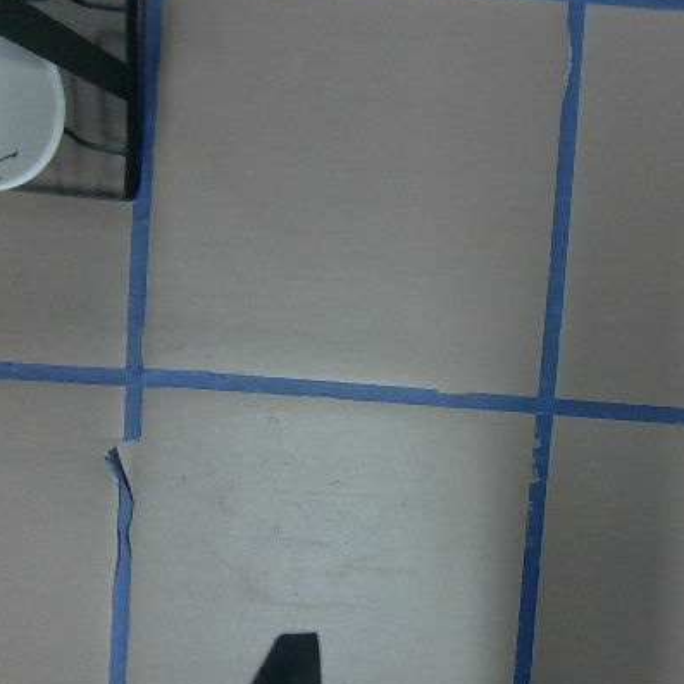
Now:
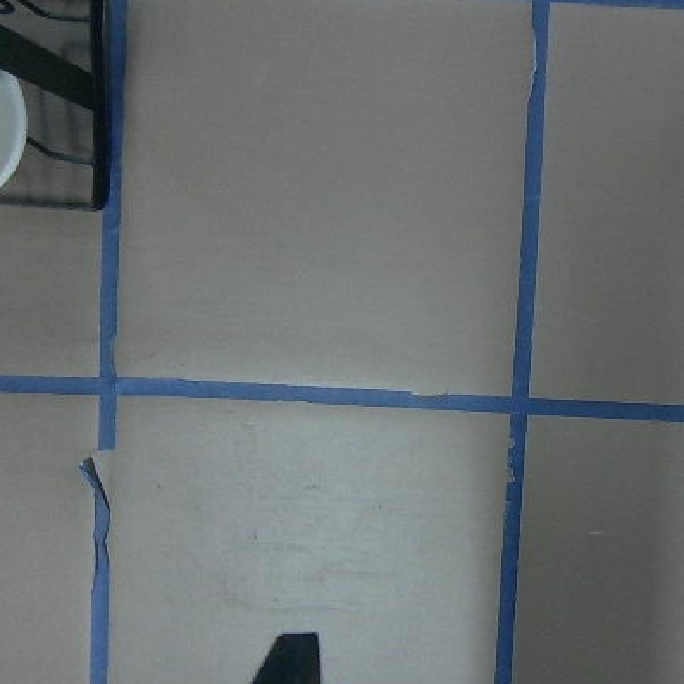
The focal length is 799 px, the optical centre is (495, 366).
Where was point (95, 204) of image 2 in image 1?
[126, 194]
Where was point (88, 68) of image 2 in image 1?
[123, 57]
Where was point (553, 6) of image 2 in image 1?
[589, 7]
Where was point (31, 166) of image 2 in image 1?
[63, 155]
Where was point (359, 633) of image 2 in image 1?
[379, 629]
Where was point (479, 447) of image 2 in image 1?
[504, 446]
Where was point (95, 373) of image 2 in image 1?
[122, 363]
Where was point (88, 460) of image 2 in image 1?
[113, 451]
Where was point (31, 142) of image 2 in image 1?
[66, 131]
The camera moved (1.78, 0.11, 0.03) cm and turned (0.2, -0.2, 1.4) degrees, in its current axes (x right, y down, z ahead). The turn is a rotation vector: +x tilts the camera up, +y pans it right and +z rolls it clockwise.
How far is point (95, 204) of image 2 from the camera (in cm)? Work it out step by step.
Same point in image 1: (126, 194)
Lens distortion: small
Corrected for the turn = (126, 194) rotated by (-0.2, 0.2, -1.4) degrees = (126, 206)
Shift in x = 126 - 95 = 31 px
Pixels from centre = 126 - 495 = -369 px
Depth = (focal length * move right - pixels from centre * move ahead) / shift = (799 * 1.78 - (-369) * 0.03) / 31 = (1422.22 - (-11.07)) / 31 = 1433.29 / 31 = 46.2 cm
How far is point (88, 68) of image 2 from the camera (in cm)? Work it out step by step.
Same point in image 1: (123, 57)
Lens distortion: small
Corrected for the turn = (123, 57) rotated by (-0.2, 0.2, -1.4) degrees = (119, 70)
Shift in x = 119 - 88 = 31 px
Pixels from centre = 119 - 495 = -376 px
Depth = (focal length * move right - pixels from centre * move ahead) / shift = (799 * 1.78 - (-376) * 0.03) / 31 = (1422.22 - (-11.28)) / 31 = 1433.5 / 31 = 46.2 cm
